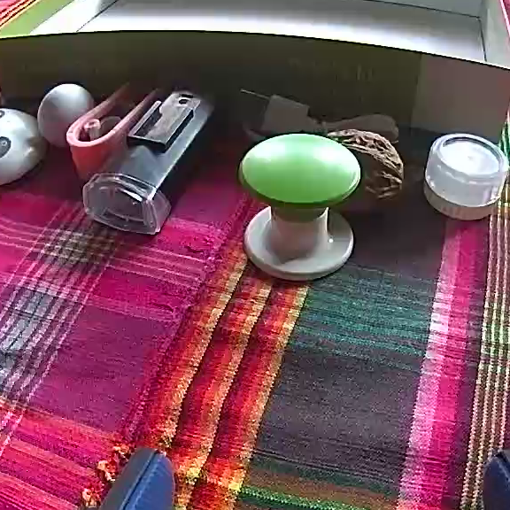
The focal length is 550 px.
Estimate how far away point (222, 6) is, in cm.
28.7
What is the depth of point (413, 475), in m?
0.126
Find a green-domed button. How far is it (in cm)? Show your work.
Position in the image: (295, 171)
Edge pixels: (240, 171), (359, 171)
Size in the image = 359 − 240 = 119 px
Real size ≈ 3.3 cm
Depth = focal length × real size / size in the image = 550 × 3.3 / 119 = 15.3 cm
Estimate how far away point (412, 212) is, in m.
0.182
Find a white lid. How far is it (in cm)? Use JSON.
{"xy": [467, 171], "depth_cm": 16.9}
